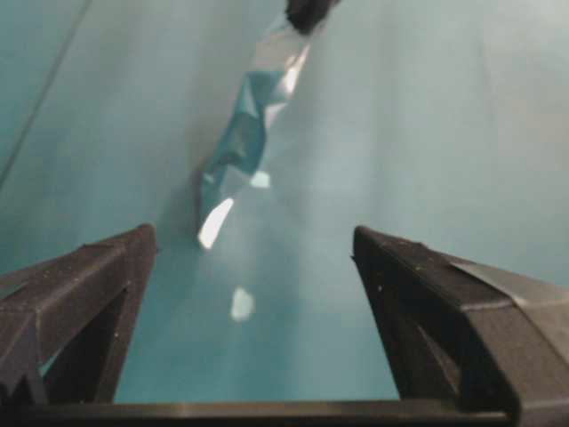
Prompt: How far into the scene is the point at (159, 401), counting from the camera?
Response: roughly 0.281 m

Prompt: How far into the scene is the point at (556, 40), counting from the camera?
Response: roughly 0.558 m

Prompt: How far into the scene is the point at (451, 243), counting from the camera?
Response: roughly 0.377 m

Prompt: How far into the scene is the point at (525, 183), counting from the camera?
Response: roughly 0.426 m

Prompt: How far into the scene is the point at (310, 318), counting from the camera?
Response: roughly 0.323 m

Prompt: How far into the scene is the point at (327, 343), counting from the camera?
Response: roughly 0.317 m

